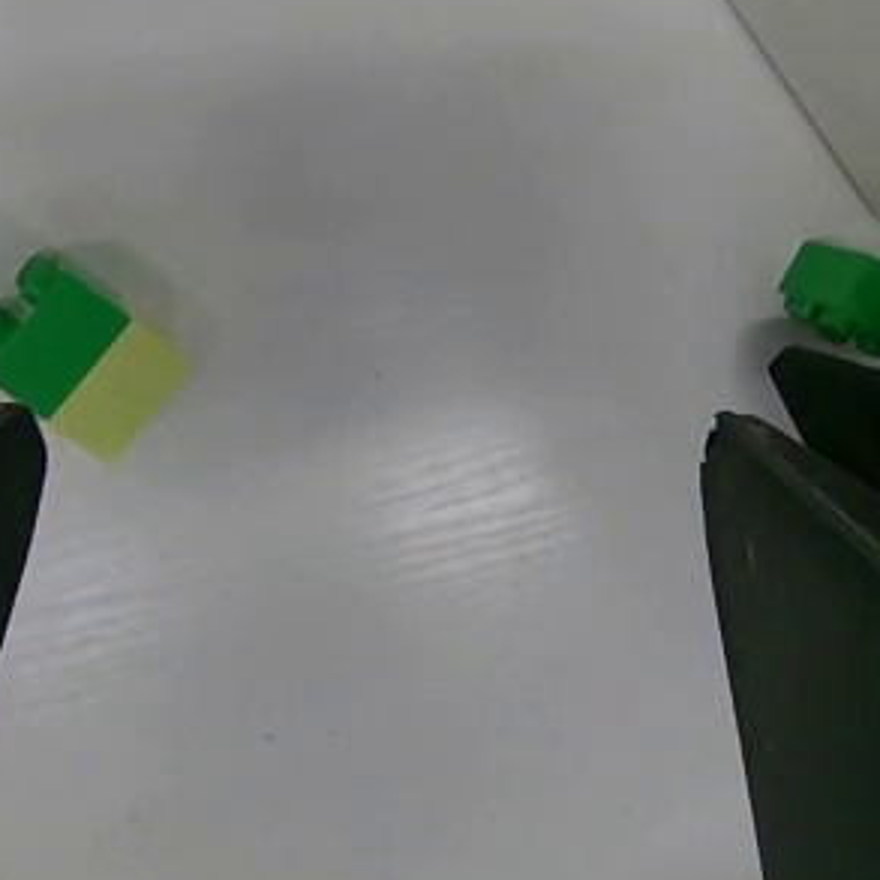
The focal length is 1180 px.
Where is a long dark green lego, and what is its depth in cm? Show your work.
Location: (43, 340)
Edge pixels: (0, 386), (87, 282)
Size in pixels = sqrt((87 - 0)^2 + (386 - 282)^2) = 136 px
Actual size: about 3.1 cm
Depth = focal length * actual size / size in pixels = 1180 * 3.1 / 136 = 26.9 cm
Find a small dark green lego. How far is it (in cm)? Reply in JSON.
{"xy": [842, 292], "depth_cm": 35.9}
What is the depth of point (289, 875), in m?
0.359
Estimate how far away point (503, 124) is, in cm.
33.6
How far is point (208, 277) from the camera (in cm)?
31.6
